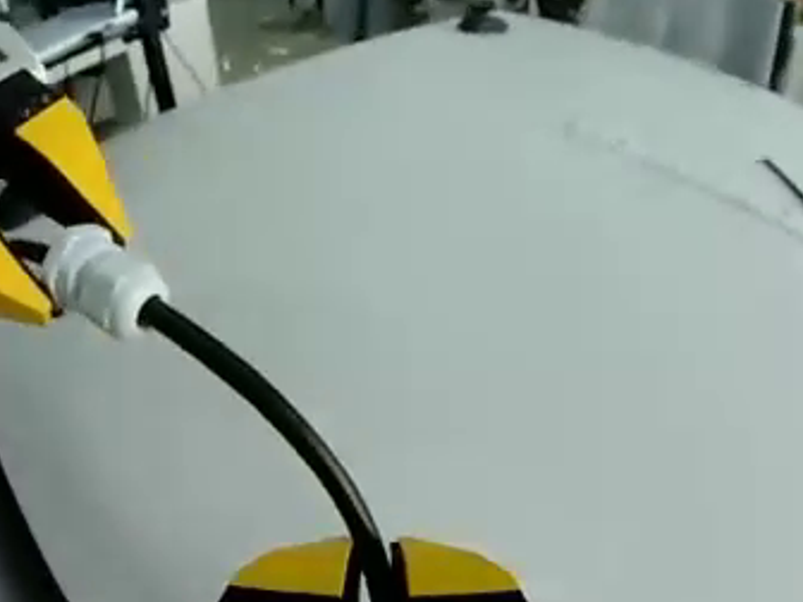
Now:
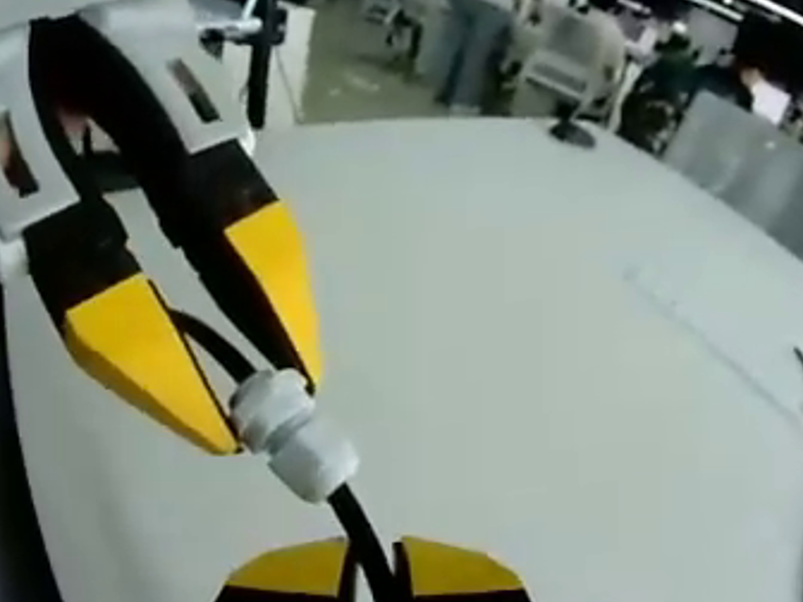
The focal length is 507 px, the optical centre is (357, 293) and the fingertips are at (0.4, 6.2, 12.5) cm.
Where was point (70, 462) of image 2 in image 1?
[46, 464]
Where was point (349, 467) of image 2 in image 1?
[153, 286]
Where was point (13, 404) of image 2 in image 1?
out of view
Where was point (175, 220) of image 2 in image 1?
out of view
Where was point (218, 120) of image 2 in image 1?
[7, 61]
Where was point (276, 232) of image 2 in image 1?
[63, 122]
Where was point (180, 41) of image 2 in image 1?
out of view
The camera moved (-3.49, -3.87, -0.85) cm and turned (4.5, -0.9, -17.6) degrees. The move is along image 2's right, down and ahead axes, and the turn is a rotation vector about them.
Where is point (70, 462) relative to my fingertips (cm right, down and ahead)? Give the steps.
Same point in image 1: (46, 464)
Lens distortion: too large to triangulate
Estimated depth ~ 24.1 cm
Right of the camera ~ -16.2 cm
Down from the camera ~ 9.5 cm
Offset = (right, down, depth) - fingertips = (-16.2, 9.5, 24.1) - (0.4, 6.2, 12.5) = (-16.6, 3.3, 11.6) cm
Would the fingertips close on that exact spot? no
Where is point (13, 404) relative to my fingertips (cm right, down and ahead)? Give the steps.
Same point in image 1: out of view, so can't triangulate
Estimated depth ~ 26.5 cm
Right of the camera ~ -22.2 cm
Down from the camera ~ 7.2 cm
Offset = (right, down, depth) - fingertips = (-22.2, 7.2, 26.5) - (0.4, 6.2, 12.5) = (-22.6, 1.0, 14.0) cm
Would the fingertips close on that exact spot? no
